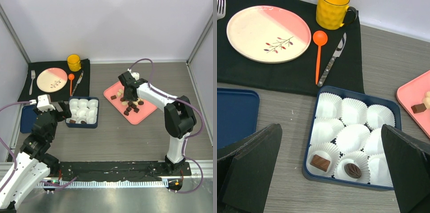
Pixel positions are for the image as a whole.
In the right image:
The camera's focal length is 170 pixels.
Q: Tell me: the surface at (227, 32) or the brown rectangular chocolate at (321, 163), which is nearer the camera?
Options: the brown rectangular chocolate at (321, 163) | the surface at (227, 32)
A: the brown rectangular chocolate at (321, 163)
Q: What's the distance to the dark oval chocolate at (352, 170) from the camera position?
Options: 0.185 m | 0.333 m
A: 0.333 m
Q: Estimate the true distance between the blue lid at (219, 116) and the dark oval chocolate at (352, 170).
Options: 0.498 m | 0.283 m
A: 0.283 m
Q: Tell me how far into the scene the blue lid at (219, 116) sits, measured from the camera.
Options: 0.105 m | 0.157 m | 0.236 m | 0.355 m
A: 0.355 m
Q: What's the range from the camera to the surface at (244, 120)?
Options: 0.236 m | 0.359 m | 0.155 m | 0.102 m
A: 0.359 m
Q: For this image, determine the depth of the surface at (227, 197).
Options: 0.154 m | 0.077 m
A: 0.077 m
